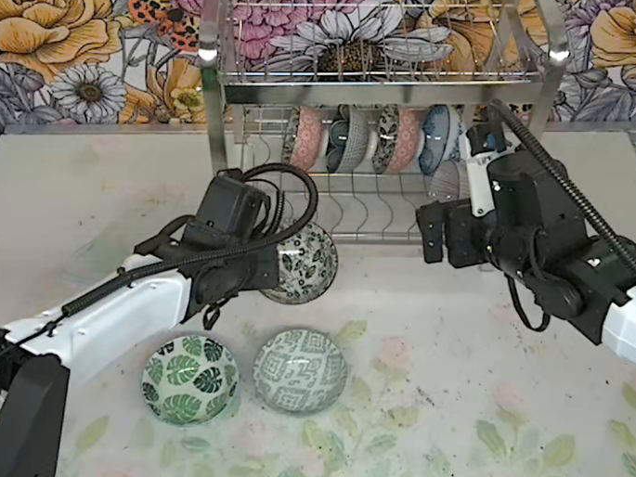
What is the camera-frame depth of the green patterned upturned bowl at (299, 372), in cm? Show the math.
True size ≈ 11.5 cm
Edge pixels: (299, 326), (299, 418)
Apparent size = 418 − 326 = 92 px
Focal length ≈ 710 px
Depth = focal length × true size ÷ apparent size = 710 × 11.5 ÷ 92 = 88.8 cm
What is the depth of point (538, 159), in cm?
53.1
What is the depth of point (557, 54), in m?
0.760
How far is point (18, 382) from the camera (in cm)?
46.4
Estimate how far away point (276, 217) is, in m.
0.786
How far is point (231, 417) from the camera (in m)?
0.902
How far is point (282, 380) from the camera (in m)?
0.924
